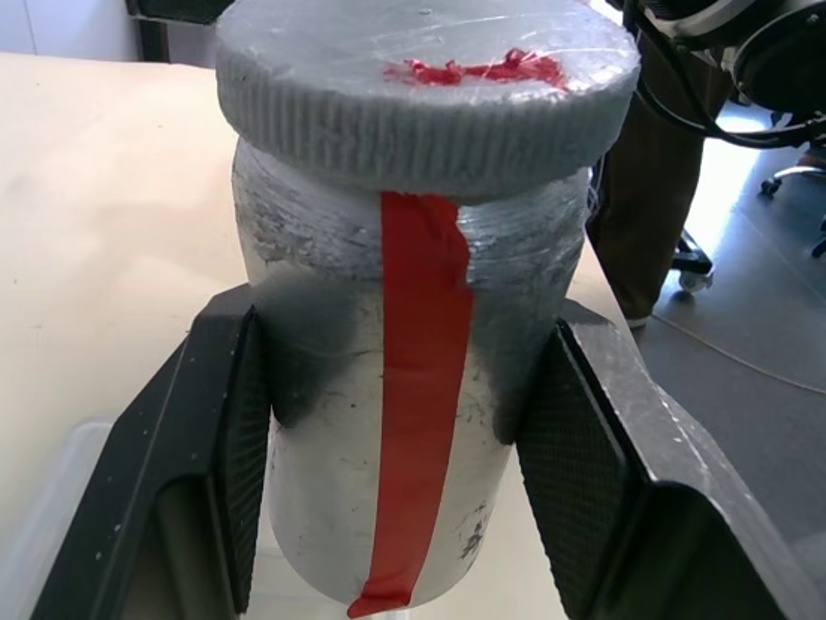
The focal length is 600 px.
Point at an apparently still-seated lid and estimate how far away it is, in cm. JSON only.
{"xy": [382, 80], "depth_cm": 5.7}
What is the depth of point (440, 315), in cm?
6.4
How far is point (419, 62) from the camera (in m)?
0.061
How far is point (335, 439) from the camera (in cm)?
7.8
